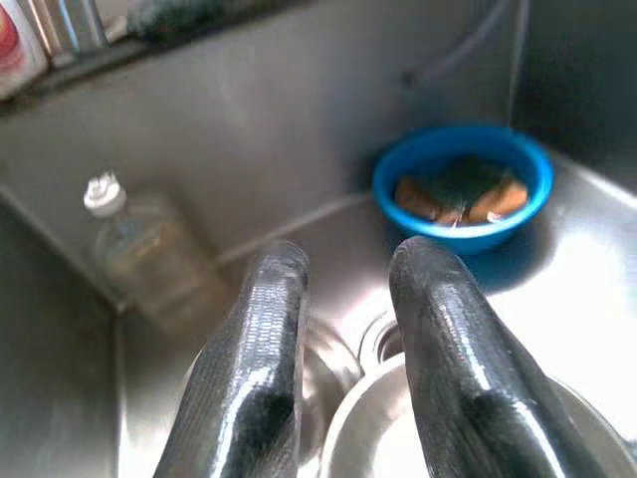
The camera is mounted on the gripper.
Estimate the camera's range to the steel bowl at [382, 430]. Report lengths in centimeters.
About 26.9cm.

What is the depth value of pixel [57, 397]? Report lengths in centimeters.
Looks like 27.4cm.

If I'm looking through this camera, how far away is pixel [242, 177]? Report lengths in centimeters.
About 37.4cm from the camera.

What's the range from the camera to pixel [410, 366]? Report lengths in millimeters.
About 77mm from the camera.

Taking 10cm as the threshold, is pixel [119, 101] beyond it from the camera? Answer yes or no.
yes

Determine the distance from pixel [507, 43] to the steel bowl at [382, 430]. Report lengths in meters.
About 0.385m, straight-line.

